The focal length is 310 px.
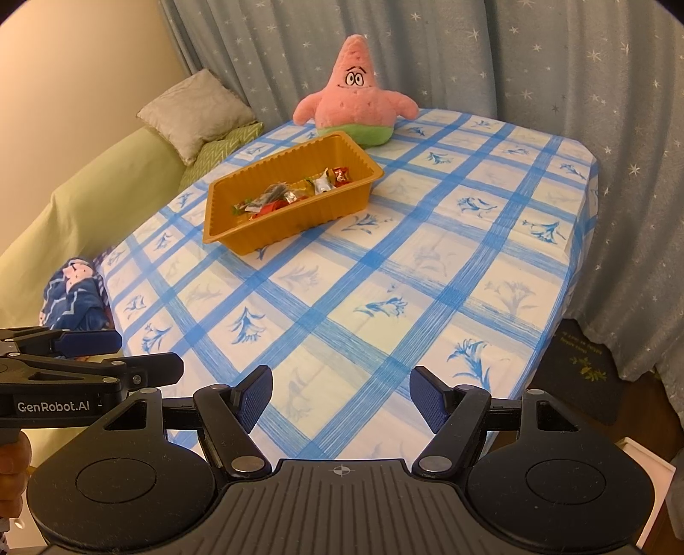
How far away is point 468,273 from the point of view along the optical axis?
0.356 m

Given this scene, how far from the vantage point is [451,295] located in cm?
34.3

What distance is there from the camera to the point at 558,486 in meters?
0.043

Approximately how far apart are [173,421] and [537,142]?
73.8 centimetres

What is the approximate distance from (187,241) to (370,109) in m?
0.431

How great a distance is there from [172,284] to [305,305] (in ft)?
0.841

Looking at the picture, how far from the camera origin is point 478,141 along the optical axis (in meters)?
0.561

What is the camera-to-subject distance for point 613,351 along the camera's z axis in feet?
2.734

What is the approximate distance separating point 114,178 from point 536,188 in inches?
61.16

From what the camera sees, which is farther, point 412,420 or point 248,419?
point 412,420

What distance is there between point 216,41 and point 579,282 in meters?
1.795

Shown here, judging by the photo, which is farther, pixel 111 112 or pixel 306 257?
pixel 111 112

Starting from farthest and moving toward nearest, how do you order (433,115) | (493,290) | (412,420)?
(433,115)
(493,290)
(412,420)

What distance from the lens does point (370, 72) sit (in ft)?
1.745

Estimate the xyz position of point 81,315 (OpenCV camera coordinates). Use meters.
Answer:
(-0.880, 0.069, 0.819)

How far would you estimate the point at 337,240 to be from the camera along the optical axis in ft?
1.474

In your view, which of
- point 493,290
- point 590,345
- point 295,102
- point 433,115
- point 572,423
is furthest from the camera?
point 295,102

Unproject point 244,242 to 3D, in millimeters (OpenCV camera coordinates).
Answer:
(-142, -78, 453)

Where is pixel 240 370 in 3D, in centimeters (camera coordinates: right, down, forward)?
(-11.4, 8.4, 34.1)

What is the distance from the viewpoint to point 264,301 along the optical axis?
0.403m

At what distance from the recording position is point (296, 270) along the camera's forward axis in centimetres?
42.8

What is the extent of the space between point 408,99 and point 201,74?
1280mm
